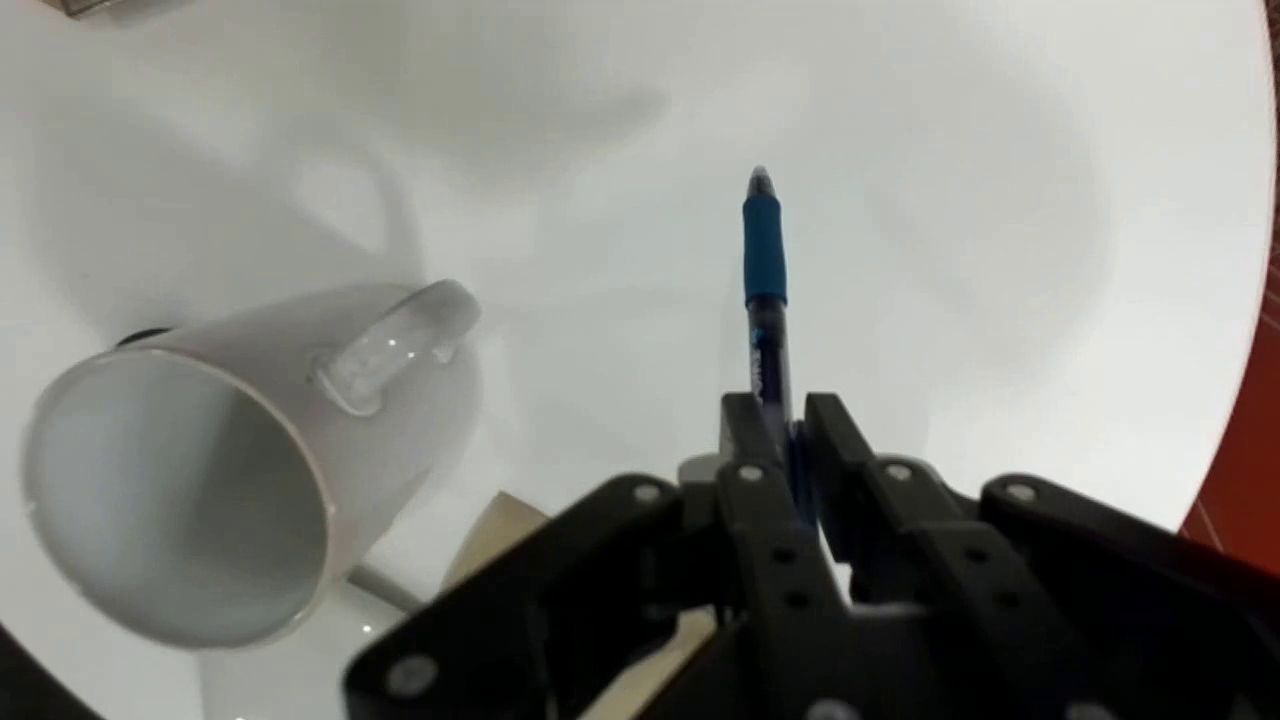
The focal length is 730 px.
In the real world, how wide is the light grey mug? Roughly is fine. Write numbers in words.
Three inches.
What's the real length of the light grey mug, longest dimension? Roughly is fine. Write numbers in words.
Six inches.
